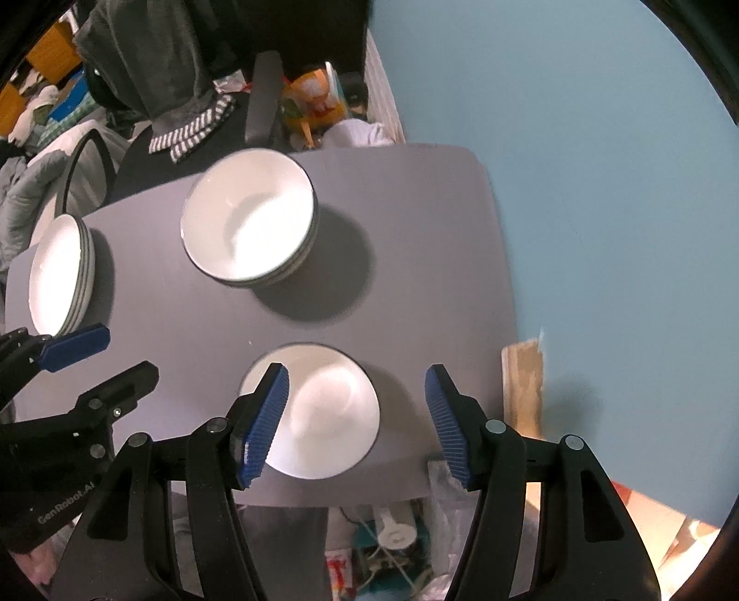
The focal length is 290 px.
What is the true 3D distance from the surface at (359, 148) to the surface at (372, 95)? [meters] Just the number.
0.694
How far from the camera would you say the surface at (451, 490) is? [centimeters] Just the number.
22.3
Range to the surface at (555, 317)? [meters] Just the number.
0.188
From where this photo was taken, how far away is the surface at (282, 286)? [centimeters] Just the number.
25.3
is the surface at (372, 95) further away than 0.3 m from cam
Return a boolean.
true
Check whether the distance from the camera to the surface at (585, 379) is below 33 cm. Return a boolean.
true
